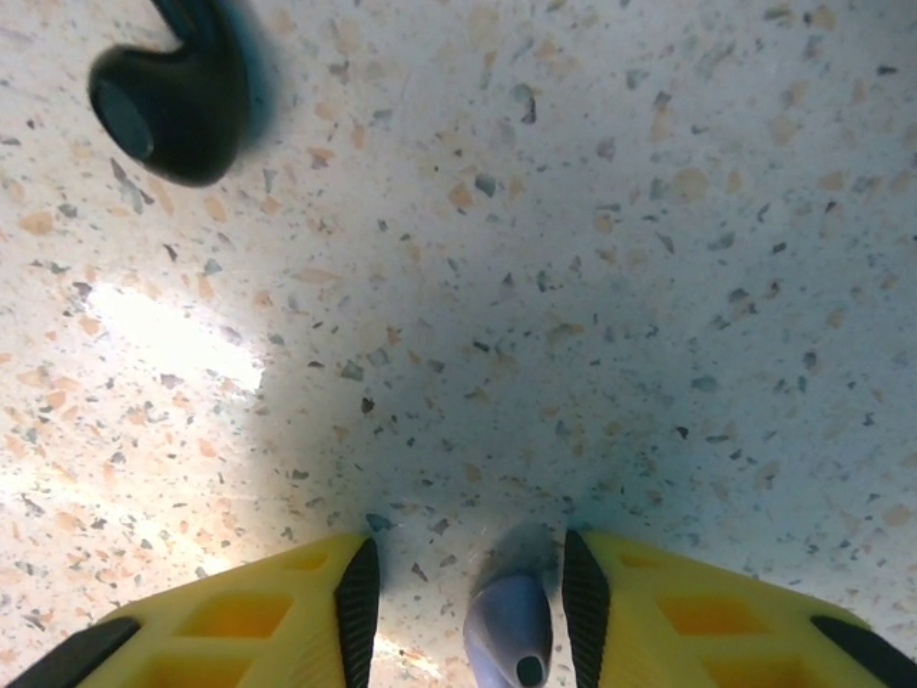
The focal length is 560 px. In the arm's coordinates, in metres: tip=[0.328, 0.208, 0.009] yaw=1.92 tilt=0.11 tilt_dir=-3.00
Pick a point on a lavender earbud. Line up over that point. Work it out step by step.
Lavender earbud: pixel (509, 631)
Going straight down, the gripper lands at: (468, 558)
Error right in the image ≈ 0.006 m
Error up in the image ≈ -0.006 m
Image right, in the arm's axes = (cos(yaw), sin(yaw)) = (cos(1.92), sin(1.92)) = (-0.342, 0.940)
Image up, in the arm's axes = (-sin(yaw), cos(yaw)) = (-0.940, -0.342)
Move = error right × image right + error up × image up = 0.006 × (-0.342, 0.940) + (-0.006) × (-0.940, -0.342) = (0.004, 0.008) m
Target = tip + move = (0.328, 0.208) + (0.004, 0.008) = (0.332, 0.216) m
Length of the move = √(0.004² + 0.008²) = 0.009 m
Lined up to begin with (within 0.02 m)? 0.009 < 0.02, so yes
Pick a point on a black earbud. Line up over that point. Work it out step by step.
Black earbud: pixel (165, 93)
Going straight down, the gripper lands at: (468, 558)
Error right in the image ≈ -0.032 m
Error up in the image ≈ 0.070 m
Image right, in the arm's axes = (cos(yaw), sin(yaw)) = (cos(1.92), sin(1.92)) = (-0.342, 0.940)
Image up, in the arm's axes = (-sin(yaw), cos(yaw)) = (-0.940, -0.342)
Move = error right × image right + error up × image up = -0.032 × (-0.342, 0.940) + 0.070 × (-0.940, -0.342) = (-0.055, -0.054) m
Target = tip + move = (0.328, 0.208) + (-0.055, -0.054) = (0.273, 0.154) m
Length of the move = √((-0.055)² + (-0.054)²) = 0.077 m
Lined up to begin with (within 0.02 m)? 0.077 ≥ 0.02, so no
